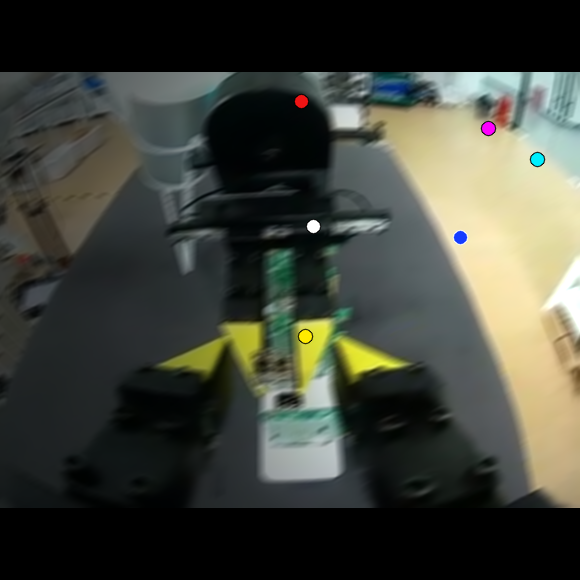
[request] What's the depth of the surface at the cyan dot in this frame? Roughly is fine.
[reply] 7 feet
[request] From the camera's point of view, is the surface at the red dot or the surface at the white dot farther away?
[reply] the surface at the white dot
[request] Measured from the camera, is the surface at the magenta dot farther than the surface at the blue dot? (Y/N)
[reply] Y
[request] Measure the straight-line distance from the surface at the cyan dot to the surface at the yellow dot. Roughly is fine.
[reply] 12 feet
